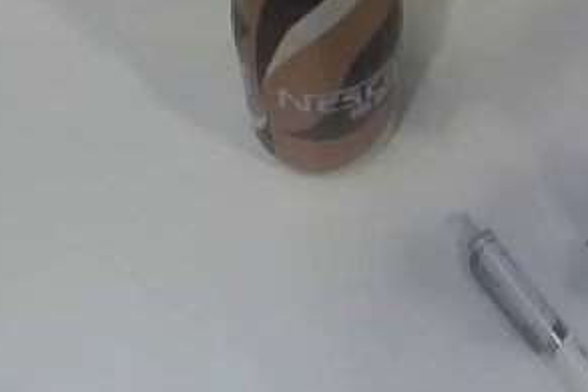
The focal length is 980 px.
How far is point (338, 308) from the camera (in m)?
0.372
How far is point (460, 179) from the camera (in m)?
0.388
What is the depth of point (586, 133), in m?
0.393
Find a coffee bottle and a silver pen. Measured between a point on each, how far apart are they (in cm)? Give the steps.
Coffee bottle: at (314, 23), depth ≈ 29.5 cm
Silver pen: at (584, 380), depth ≈ 35.6 cm
Offset in the image plane ≈ 14.7 cm
Depth offset = 35.6 - 29.5 = 6.1 cm
Straight-line distance = √(offset in the image plane² + depth offset²) = √(14.7² + 6.1²) = 15.9 cm
